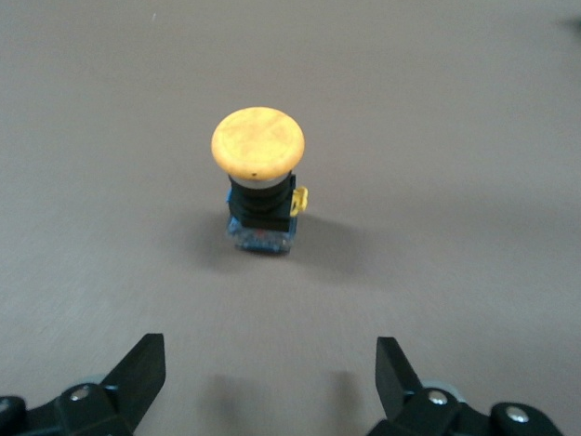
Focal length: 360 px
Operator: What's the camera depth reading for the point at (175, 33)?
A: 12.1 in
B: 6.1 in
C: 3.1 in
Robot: A: 12.1 in
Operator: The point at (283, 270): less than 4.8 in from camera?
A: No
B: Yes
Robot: A: No
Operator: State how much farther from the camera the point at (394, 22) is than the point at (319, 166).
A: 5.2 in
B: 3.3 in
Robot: B: 3.3 in
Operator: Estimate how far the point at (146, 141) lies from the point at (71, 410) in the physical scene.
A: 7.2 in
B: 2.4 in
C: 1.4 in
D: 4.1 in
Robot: A: 7.2 in
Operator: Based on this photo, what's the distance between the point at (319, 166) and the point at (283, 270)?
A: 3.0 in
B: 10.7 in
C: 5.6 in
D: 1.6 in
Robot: A: 3.0 in
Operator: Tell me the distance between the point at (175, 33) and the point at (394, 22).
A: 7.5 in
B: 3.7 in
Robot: A: 7.5 in
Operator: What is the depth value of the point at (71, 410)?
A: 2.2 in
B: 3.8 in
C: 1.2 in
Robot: B: 3.8 in
